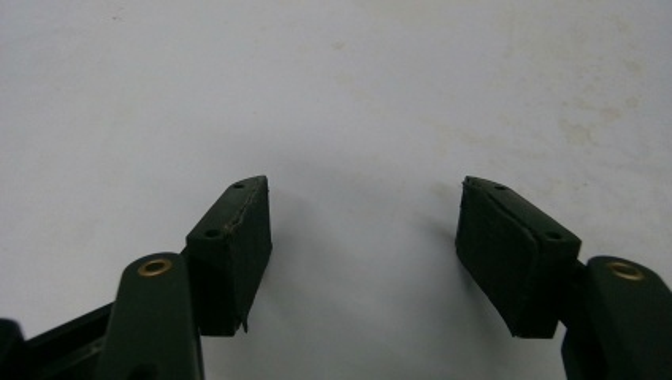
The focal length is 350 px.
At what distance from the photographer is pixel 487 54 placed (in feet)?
0.493

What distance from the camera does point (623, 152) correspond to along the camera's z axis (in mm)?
125

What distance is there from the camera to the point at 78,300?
8.9 centimetres

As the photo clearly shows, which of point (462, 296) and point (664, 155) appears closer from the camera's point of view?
point (462, 296)

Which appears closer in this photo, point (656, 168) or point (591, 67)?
point (656, 168)

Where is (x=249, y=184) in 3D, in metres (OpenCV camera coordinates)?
(-0.022, -0.001, 0.089)

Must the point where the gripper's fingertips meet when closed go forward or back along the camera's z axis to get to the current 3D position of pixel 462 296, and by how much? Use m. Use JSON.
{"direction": "back", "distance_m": 0.021}

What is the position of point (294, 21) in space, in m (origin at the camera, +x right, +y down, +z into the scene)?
(-0.020, -0.080, 0.162)

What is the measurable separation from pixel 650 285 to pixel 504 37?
0.437 ft

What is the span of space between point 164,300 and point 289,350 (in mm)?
49

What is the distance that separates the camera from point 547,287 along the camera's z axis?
0.212 ft

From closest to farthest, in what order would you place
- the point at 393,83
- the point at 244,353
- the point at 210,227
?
the point at 210,227, the point at 244,353, the point at 393,83

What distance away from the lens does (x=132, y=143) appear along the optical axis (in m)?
0.129

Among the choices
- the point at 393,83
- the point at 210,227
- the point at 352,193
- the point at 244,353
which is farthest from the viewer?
the point at 393,83

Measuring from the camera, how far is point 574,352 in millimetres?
60

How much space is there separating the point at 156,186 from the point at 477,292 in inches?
4.24

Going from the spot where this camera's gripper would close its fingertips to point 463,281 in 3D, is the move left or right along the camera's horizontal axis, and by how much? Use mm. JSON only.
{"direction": "right", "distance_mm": 25}

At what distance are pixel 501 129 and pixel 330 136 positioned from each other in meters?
0.065

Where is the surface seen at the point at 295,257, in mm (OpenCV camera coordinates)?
(-12, 21, 107)

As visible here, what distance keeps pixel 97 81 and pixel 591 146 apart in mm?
199

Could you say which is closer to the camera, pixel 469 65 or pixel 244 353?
pixel 244 353

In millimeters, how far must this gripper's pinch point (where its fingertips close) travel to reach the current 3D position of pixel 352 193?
8

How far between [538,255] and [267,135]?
97 millimetres

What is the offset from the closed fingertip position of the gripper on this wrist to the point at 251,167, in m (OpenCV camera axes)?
(-0.039, -0.015, 0.011)

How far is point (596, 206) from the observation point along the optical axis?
0.114m

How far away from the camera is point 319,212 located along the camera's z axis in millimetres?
114

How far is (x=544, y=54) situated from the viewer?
150mm
